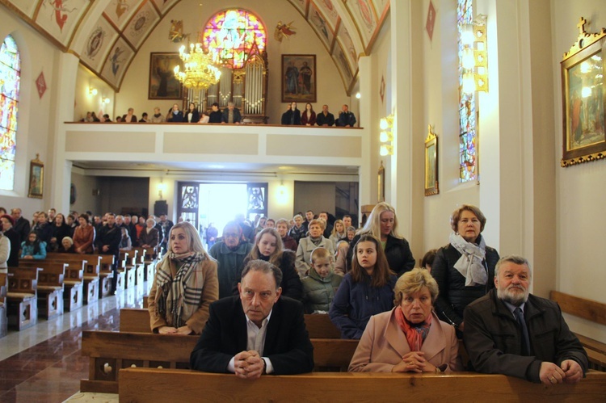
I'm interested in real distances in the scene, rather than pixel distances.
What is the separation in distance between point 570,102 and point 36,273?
21.9ft

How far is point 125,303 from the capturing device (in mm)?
8438

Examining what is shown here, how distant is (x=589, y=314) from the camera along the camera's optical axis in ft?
12.9

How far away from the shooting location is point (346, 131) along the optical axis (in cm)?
1359

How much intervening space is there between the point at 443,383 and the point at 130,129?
13.0 meters

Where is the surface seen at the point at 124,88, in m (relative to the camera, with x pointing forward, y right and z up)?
(17.95, -6.60, 4.17)

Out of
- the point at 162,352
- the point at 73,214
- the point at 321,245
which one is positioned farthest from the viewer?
the point at 73,214

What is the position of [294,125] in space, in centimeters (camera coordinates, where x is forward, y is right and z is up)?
(1363, -24, 213)

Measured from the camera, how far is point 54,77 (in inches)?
534

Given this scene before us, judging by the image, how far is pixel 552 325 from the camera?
248cm

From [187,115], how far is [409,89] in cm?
799

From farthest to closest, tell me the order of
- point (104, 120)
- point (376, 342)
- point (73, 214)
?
point (104, 120)
point (73, 214)
point (376, 342)

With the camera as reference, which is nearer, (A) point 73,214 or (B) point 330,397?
(B) point 330,397

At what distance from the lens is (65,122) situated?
13547mm

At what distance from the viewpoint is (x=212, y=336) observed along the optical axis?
94.5 inches

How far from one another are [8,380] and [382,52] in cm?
1075

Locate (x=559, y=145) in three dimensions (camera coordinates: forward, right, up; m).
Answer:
(4.45, 2.35, 0.51)

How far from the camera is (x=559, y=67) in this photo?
446 cm

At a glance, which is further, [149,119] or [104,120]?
[149,119]

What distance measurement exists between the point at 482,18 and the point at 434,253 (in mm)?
2466

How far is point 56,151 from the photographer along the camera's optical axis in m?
13.4

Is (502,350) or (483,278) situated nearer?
(502,350)

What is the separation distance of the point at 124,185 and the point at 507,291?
59.8ft
